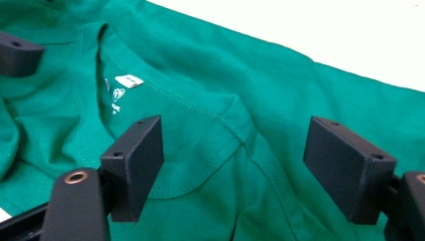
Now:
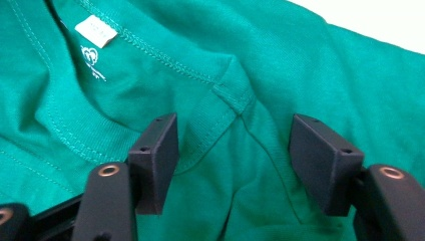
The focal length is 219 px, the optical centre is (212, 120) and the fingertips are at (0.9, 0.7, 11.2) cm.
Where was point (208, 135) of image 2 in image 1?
[215, 159]
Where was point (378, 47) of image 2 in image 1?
[359, 82]
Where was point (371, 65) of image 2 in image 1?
[354, 98]
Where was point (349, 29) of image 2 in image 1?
[333, 66]
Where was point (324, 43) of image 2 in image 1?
[311, 80]
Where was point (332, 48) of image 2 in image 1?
[318, 84]
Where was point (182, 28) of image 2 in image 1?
[191, 73]
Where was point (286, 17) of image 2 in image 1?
[277, 59]
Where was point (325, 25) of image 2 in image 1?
[312, 64]
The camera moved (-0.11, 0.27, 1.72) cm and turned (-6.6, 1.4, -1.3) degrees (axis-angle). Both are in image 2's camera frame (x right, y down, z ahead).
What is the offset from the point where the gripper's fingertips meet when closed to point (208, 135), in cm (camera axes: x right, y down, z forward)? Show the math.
Same point in image 1: (215, 159)
Lens distortion: small
Without the rotation = (215, 159) rotated by (6.6, -1.4, 1.3) degrees = (209, 133)
Shift in y = 133 - 135 = -2 px, too small to triangulate
Depth ≈ 8.7 cm
Right of the camera = (x - centre x) × depth / focal length = (208 - 212) × 8.7 / 219 = -0.2 cm
Down from the camera = (y - centre y) × depth / focal length = (135 - 120) × 8.7 / 219 = 0.6 cm
From the fingertips = (right, down, depth) - fingertips = (-0.2, 0.6, 8.7) - (0.9, 0.7, 11.2) = (-1.1, -0.1, -2.5) cm
Would closing now pinch that exact spot? yes
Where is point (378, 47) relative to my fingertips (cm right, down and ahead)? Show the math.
Same point in image 1: (359, 82)
Lens distortion: small
Without the rotation = (359, 82) rotated by (6.6, -1.4, 1.3) degrees = (356, 60)
Shift in x = 356 - 378 = -22 px
Pixels from centre = 356 - 212 = 144 px
Depth = (focal length × move right - pixels from centre × move ahead) / shift = (219 × (-0.11) - 144 × 1.72) / (-22) = (-24.09 - 247.68) / (-22) = -271.77 / (-22) = 12.4 cm
Right of the camera = (x - centre x) × depth / focal length = (378 - 212) × 12.4 / 219 = 9.4 cm
Down from the camera = (y - centre y) × depth / focal length = (47 - 120) × 12.4 / 219 = -4.1 cm
From the fingertips = (right, down, depth) - fingertips = (9.4, -4.1, 12.4) - (0.9, 0.7, 11.2) = (8.5, -4.8, 1.2) cm
Would closing now pinch that exact spot? no
